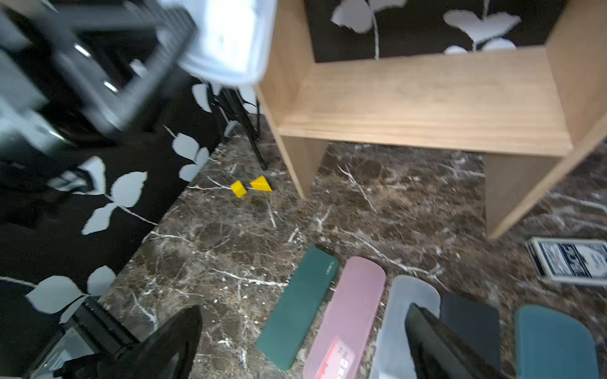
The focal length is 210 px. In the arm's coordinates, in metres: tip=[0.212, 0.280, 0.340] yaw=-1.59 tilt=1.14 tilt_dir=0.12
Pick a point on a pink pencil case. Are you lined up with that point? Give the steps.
Pink pencil case: at (340, 342)
Going straight down, the gripper lands at: (356, 355)
Gap right in the image ≈ -0.023 m
Gap up in the image ≈ 0.017 m
Image right, in the arm's axes = (cos(yaw), sin(yaw)) = (cos(-1.59), sin(-1.59)) = (-0.019, -1.000)
Image up, in the arm's axes = (-sin(yaw), cos(yaw)) = (1.000, -0.019)
Move = gap right * image right + gap up * image up = -0.023 * (-0.019, -1.000) + 0.017 * (1.000, -0.019) = (0.017, 0.023) m
Target = tip + move = (0.212, 0.280) + (0.017, 0.023) = (0.229, 0.303) m
Distance to move = sqrt(0.017^2 + 0.023^2) = 0.029 m
Lined up (within 0.02 m)? 0.029 >= 0.02, so no
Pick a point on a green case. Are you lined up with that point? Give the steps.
Green case: at (279, 342)
Going straight down, the gripper lands at: (356, 355)
Gap right in the image ≈ -0.127 m
Gap up in the image ≈ 0.018 m
Image right, in the arm's axes = (cos(yaw), sin(yaw)) = (cos(-1.59), sin(-1.59)) = (-0.019, -1.000)
Image up, in the arm's axes = (-sin(yaw), cos(yaw)) = (1.000, -0.019)
Move = gap right * image right + gap up * image up = -0.127 * (-0.019, -1.000) + 0.018 * (1.000, -0.019) = (0.020, 0.127) m
Target = tip + move = (0.212, 0.280) + (0.020, 0.127) = (0.232, 0.407) m
Distance to move = sqrt(0.020^2 + 0.127^2) = 0.129 m
Lined up (within 0.02 m)? 0.129 >= 0.02, so no
